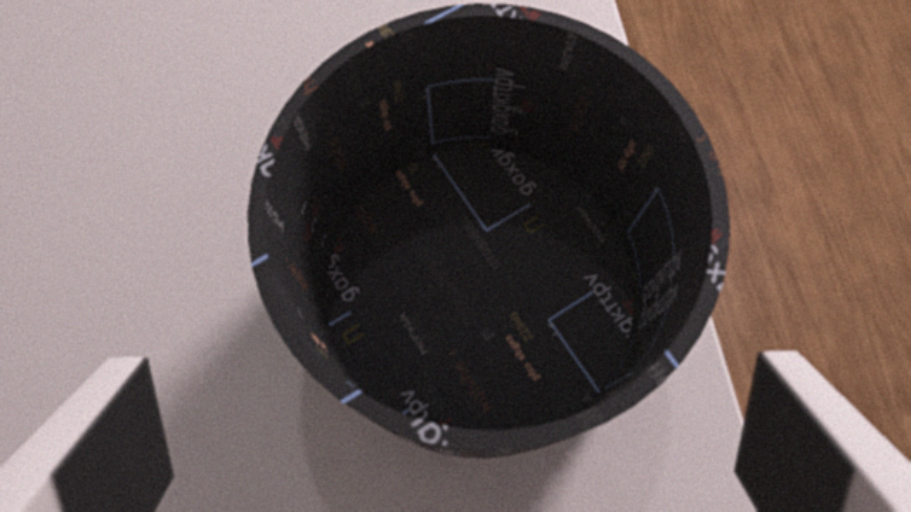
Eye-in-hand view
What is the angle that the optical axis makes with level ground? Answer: 71 deg
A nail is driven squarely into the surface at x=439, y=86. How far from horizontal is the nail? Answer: 0 deg
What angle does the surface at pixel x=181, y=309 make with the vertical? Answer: 90 deg
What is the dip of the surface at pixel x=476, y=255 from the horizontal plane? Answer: 0 deg
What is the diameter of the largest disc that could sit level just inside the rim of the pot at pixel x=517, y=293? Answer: 3.8 inches
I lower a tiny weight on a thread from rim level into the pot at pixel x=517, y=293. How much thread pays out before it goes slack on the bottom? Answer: 2.7 inches
